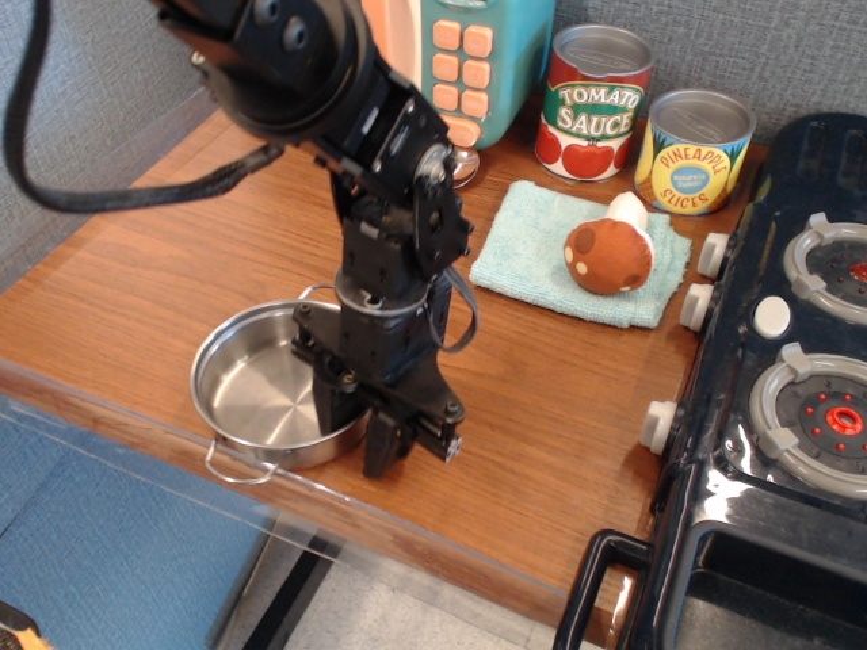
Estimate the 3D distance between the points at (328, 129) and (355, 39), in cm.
2.5
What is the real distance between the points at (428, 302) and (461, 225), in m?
0.04
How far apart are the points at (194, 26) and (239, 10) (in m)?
0.01
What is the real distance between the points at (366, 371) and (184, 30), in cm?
19.0
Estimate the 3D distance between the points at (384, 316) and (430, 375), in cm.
5.0
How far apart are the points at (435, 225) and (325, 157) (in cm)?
5.9
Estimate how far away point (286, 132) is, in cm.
22.8
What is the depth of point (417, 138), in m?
0.28
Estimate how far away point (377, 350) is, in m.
0.35
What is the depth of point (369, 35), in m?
0.23
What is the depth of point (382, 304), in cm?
33.3
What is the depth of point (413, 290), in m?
0.34
